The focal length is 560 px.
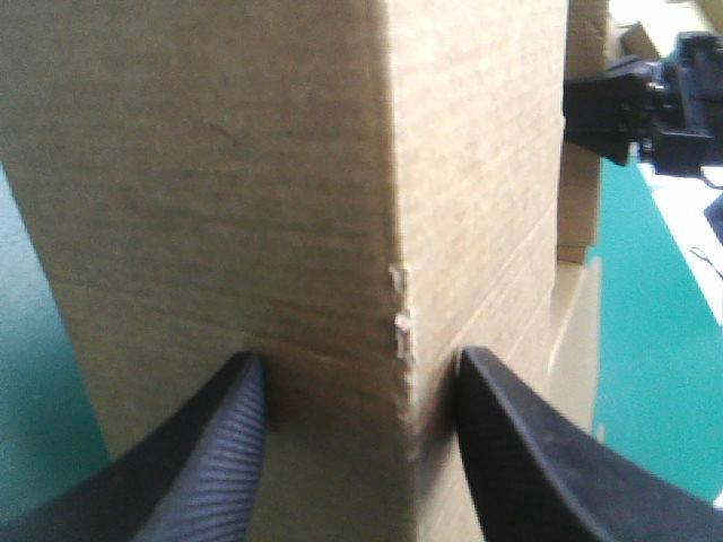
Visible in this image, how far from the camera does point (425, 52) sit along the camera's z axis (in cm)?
9.0

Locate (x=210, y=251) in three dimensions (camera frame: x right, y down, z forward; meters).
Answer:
(-0.029, 0.002, 0.112)

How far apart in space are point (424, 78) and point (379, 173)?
18mm

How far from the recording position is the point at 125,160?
0.115m

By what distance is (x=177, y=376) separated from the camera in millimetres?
134

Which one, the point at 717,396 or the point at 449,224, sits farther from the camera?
the point at 717,396

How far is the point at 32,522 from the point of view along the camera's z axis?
0.061m

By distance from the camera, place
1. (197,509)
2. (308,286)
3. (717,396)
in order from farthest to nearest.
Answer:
1. (717,396)
2. (308,286)
3. (197,509)

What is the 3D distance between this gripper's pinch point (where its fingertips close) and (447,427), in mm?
20

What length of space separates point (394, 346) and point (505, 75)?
0.075 metres

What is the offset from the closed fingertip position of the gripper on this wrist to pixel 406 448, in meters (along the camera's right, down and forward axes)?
(0.008, 0.007, -0.015)

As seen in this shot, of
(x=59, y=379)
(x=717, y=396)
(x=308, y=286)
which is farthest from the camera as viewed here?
(x=717, y=396)

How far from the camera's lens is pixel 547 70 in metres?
0.176

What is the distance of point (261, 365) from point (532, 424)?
54 mm

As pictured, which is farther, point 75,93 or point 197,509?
point 75,93

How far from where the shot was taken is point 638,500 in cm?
6.6

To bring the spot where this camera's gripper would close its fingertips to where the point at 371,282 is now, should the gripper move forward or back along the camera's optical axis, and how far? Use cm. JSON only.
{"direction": "back", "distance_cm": 2.6}

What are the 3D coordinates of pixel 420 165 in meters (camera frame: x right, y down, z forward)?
(0.011, -0.013, 0.094)

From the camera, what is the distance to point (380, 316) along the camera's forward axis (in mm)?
96

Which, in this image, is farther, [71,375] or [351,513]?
[71,375]

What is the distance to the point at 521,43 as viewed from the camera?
0.472 ft

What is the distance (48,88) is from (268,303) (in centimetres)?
6.7

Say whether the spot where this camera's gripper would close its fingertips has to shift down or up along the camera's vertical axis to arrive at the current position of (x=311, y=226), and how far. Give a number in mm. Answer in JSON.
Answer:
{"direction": "up", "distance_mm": 34}

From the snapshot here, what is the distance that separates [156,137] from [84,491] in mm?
64

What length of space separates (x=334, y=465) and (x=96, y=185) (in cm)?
7.9

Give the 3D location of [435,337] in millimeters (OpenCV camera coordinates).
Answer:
(15, 18, 108)

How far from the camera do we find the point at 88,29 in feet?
0.352
